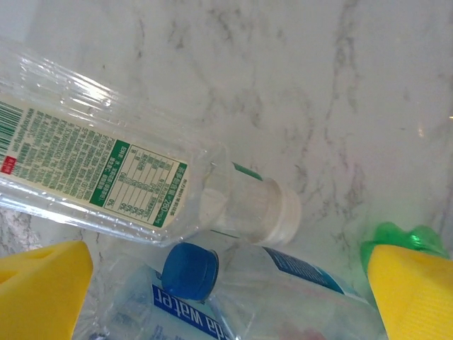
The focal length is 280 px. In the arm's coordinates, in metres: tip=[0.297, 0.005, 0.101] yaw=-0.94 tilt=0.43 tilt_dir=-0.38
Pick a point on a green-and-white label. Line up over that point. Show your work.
Green-and-white label: at (61, 157)
Spot straight below the gripper: (200, 211)
Offset right in the image ≈ -0.051 m
Offset up in the image ≈ 0.032 m
Image right, in the arm's axes = (cos(yaw), sin(yaw)) = (cos(-0.94), sin(-0.94)) = (0.590, -0.808)
Image up, in the arm's axes = (-sin(yaw), cos(yaw)) = (0.808, 0.590)
Move = offset right × image right + offset up × image up = -0.051 × (0.590, -0.808) + 0.032 × (0.808, 0.590) = (-0.004, 0.060) m
New position = tip + move = (0.297, 0.005) + (-0.004, 0.060) = (0.293, 0.065) m
Distance to move = √((-0.004)² + 0.060²) = 0.060 m
Lined up before the move (within 0.02 m)? 0.060 ≥ 0.02, so no
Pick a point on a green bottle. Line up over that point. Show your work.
Green bottle: at (422, 239)
Spot straight below the gripper: (200, 211)
Offset right in the image ≈ 0.175 m
Offset up in the image ≈ -0.054 m
Image right, in the arm's axes = (cos(yaw), sin(yaw)) = (cos(-0.94), sin(-0.94)) = (0.590, -0.808)
Image up, in the arm's axes = (-sin(yaw), cos(yaw)) = (0.808, 0.590)
Move = offset right × image right + offset up × image up = 0.175 × (0.590, -0.808) + (-0.054) × (0.808, 0.590) = (0.060, -0.173) m
New position = tip + move = (0.297, 0.005) + (0.060, -0.173) = (0.357, -0.168) m
Distance to move = √(0.060² + (-0.173)²) = 0.183 m
Lined up before the move (within 0.02 m)? 0.183 ≥ 0.02, so no
